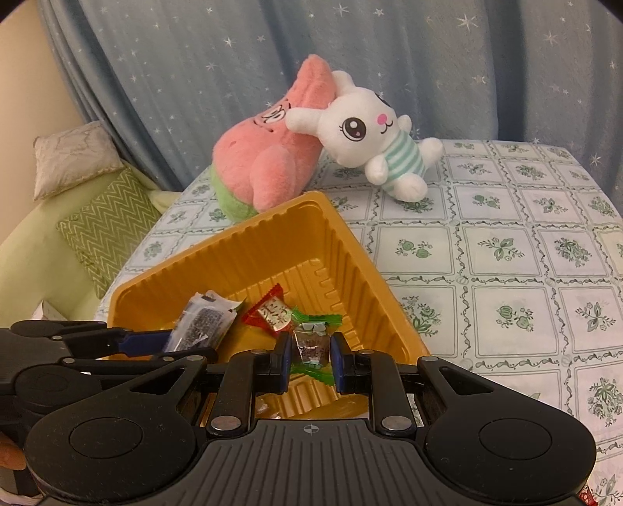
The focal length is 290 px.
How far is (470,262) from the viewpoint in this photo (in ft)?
0.88

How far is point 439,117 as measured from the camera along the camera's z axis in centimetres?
46.8

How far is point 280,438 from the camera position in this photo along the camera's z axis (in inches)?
2.09

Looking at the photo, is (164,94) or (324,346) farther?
(164,94)

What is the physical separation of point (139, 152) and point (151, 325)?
3.564ft

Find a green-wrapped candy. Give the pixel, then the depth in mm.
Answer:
(312, 343), 134 mm

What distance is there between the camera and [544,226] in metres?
0.27

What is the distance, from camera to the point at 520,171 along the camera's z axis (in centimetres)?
34.7

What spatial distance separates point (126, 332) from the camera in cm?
17.9

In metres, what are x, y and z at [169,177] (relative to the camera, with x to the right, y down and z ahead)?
(-0.643, -0.416, 1.168)

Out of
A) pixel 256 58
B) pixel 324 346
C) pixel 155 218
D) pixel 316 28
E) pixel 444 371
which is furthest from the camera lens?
pixel 155 218

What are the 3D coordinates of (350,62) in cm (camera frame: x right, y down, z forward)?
(8.3, -42.9, 49.1)

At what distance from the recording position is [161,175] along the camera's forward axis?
45.19 inches

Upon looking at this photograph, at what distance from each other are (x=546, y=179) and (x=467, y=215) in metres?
0.18

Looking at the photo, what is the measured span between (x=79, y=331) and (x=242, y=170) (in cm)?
24.8

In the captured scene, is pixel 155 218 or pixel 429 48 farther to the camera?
pixel 155 218

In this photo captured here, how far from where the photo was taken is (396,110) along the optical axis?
1.775 feet

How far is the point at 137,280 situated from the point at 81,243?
0.90 metres

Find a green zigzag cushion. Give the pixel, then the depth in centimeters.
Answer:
[105,230], 90.9 centimeters
